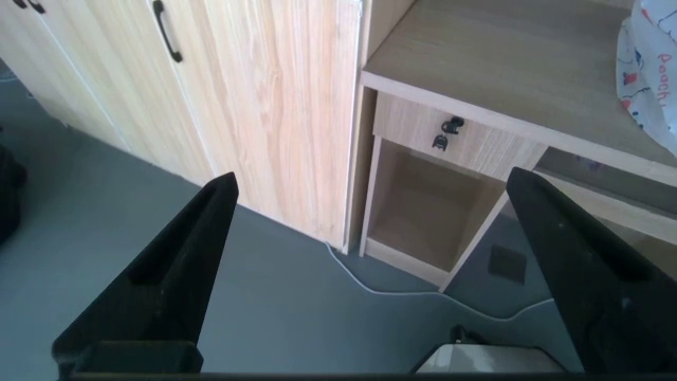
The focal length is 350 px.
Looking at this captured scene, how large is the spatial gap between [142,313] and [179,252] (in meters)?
0.02

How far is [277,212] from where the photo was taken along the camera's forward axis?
1.10 m

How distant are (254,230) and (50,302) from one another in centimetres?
64.9

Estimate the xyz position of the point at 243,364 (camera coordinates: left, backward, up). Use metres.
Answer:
(0.262, -0.979, -0.469)

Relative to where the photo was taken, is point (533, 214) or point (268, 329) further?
point (268, 329)

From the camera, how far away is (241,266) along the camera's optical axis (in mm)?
1161

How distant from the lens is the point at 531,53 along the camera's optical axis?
0.65 m

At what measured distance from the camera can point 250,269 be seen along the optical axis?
3.785 ft

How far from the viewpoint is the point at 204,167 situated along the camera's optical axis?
1.09m

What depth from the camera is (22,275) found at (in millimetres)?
1130

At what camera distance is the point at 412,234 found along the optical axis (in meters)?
1.08

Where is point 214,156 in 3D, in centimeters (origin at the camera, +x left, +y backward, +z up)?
(35.7, -101.1, 12.1)

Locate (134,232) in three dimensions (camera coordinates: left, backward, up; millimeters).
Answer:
(716, -1231, -122)

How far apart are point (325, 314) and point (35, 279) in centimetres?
94.0

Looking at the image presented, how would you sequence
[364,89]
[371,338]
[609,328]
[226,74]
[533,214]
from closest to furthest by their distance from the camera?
[609,328] < [533,214] < [364,89] < [226,74] < [371,338]

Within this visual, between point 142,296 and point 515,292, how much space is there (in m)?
1.24

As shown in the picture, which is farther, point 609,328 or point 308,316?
point 308,316

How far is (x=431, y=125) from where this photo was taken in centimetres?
62.2

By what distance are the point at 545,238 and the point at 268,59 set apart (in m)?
0.65

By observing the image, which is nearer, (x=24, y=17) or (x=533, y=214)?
(x=533, y=214)

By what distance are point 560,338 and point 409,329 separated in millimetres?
450

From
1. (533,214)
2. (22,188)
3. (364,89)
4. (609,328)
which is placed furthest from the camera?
(22,188)

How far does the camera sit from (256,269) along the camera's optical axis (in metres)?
1.15
